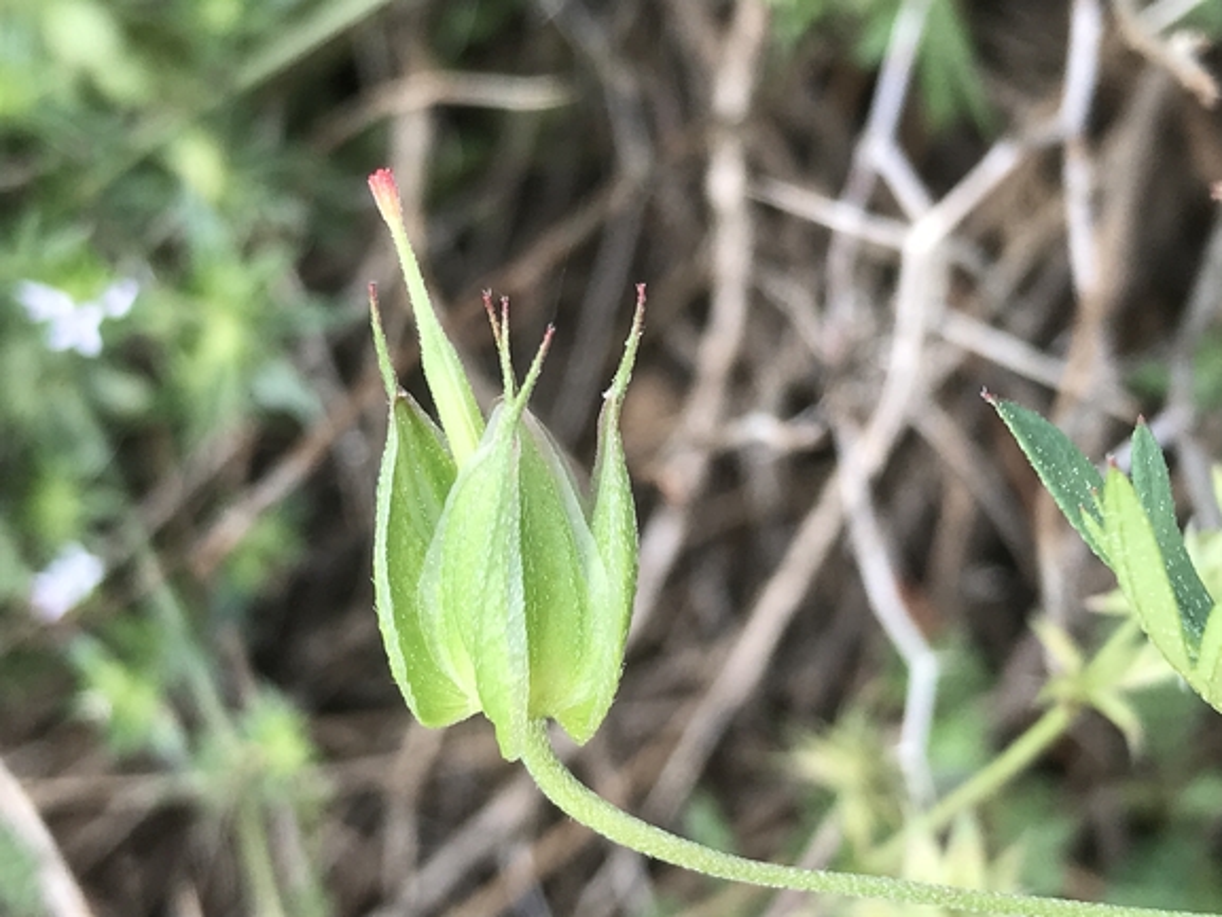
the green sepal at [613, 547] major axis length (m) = 0.015
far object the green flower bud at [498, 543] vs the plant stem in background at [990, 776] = plant stem in background
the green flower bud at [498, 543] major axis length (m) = 0.020
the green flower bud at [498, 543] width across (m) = 0.009
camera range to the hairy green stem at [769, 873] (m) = 0.066
